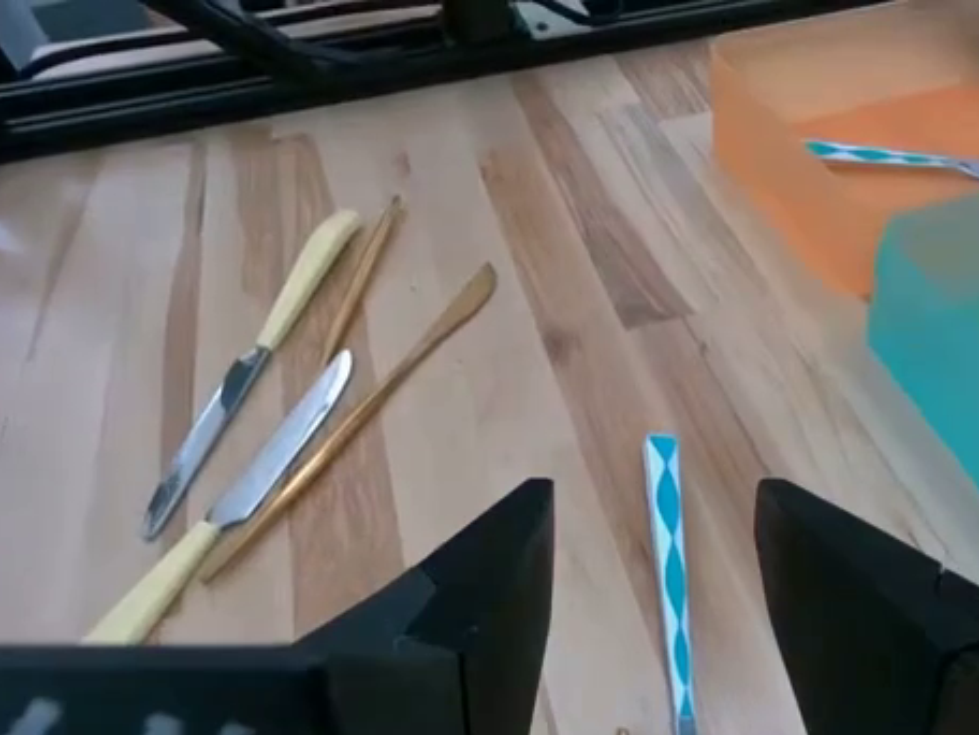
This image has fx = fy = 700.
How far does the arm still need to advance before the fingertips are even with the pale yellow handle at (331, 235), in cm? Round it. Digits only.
32
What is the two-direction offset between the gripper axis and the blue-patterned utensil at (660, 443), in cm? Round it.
2 right / 8 down
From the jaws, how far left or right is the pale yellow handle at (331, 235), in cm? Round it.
16 left
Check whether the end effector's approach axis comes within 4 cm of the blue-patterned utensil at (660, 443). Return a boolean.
False
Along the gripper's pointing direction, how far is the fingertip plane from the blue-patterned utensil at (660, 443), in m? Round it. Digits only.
0.19
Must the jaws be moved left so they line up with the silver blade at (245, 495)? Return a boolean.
True
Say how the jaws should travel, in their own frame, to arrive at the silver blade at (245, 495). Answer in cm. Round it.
17 left / 10 down / 18 forward
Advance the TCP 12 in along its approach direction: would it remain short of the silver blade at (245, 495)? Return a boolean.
False
